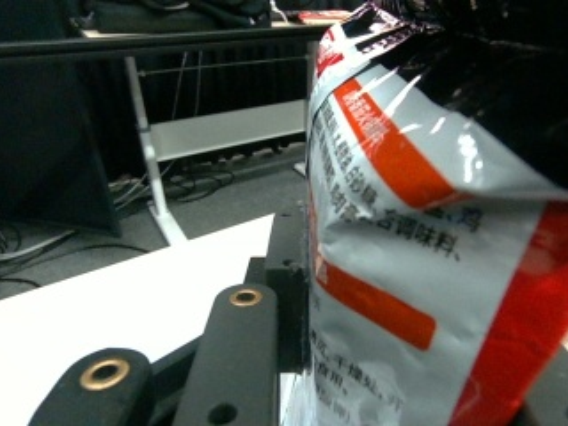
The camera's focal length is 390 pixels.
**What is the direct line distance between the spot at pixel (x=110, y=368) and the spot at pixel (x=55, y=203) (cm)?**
Somewhere around 147.5 cm.

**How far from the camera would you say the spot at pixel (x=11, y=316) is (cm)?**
Depth: 30.5 cm.

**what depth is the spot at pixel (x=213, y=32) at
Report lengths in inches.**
36.3 in.

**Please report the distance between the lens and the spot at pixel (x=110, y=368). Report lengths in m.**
Maybe 0.065 m.

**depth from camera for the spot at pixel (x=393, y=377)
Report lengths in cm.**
About 6.1 cm from the camera.

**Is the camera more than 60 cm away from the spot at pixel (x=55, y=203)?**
Yes.

